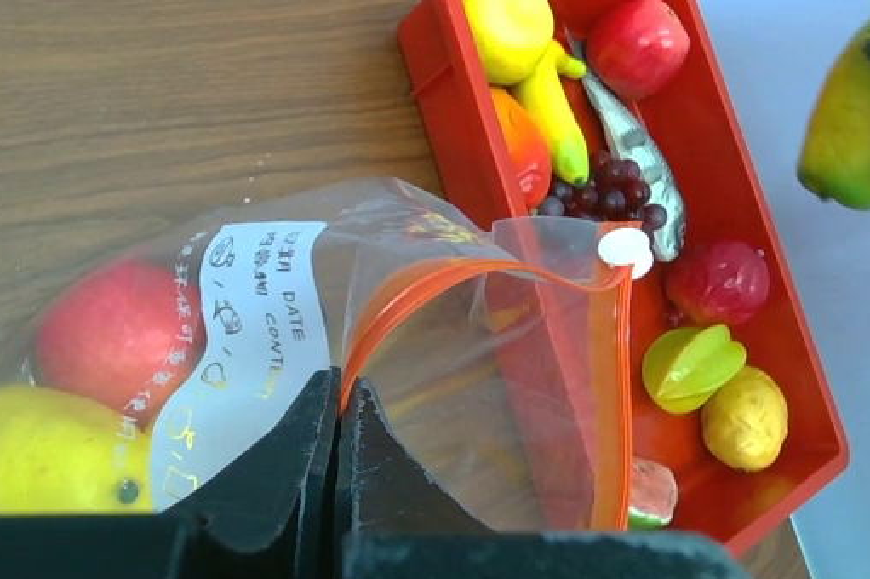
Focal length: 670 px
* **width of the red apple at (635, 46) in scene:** 3 inches.
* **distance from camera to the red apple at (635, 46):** 21 inches.
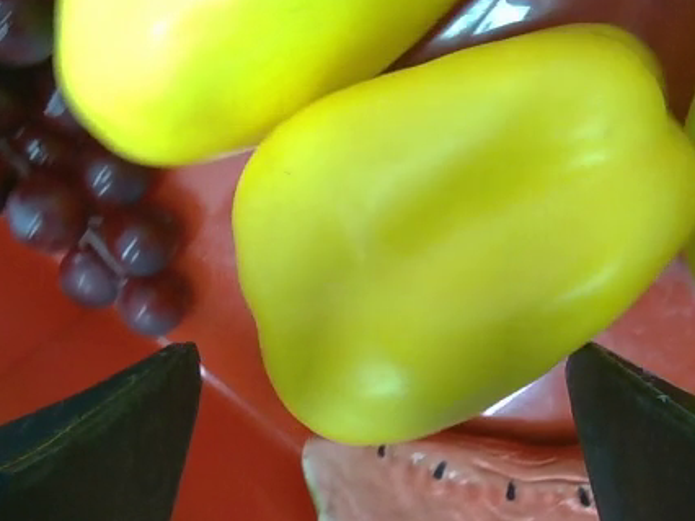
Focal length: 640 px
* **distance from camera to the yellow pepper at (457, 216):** 4 inches.
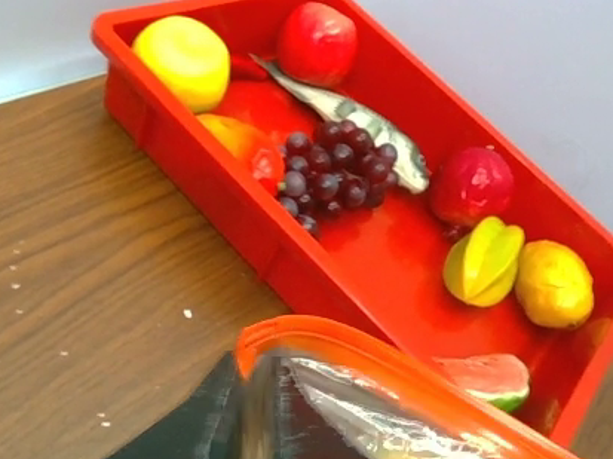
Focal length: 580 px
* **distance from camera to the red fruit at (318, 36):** 21 inches.
